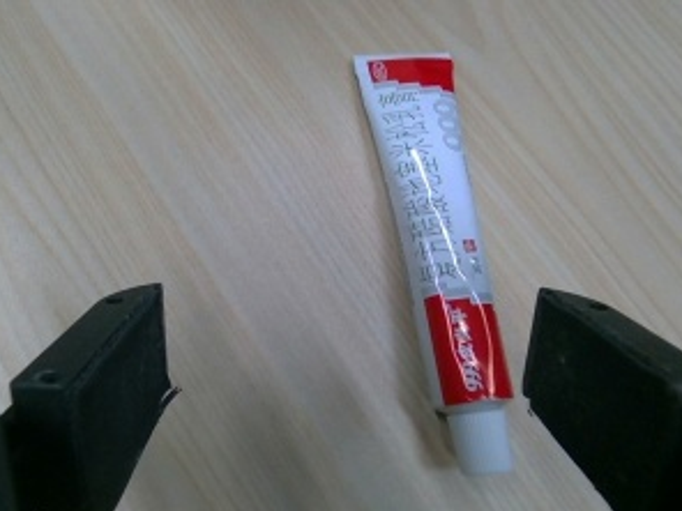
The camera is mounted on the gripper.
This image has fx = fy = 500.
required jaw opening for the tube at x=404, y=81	0.02 m
